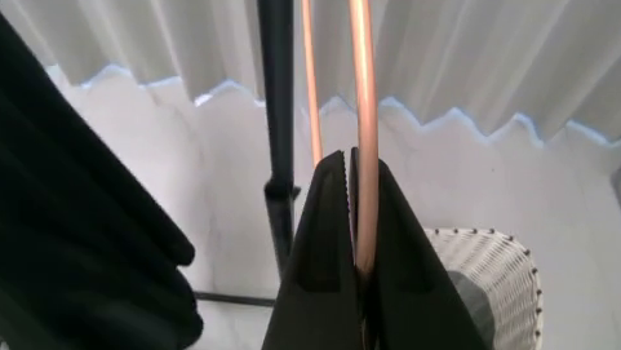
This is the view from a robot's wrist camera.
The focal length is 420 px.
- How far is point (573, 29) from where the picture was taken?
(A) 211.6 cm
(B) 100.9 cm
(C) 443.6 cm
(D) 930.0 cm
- B
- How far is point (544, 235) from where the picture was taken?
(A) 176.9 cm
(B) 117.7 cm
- B
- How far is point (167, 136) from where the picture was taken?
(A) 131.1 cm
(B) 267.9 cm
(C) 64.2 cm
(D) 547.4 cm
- A
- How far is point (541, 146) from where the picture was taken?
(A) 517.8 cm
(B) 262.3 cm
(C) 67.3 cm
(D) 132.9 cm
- D
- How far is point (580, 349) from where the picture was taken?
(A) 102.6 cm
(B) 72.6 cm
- A
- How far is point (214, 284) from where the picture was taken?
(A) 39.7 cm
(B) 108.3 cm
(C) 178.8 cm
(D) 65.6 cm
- B
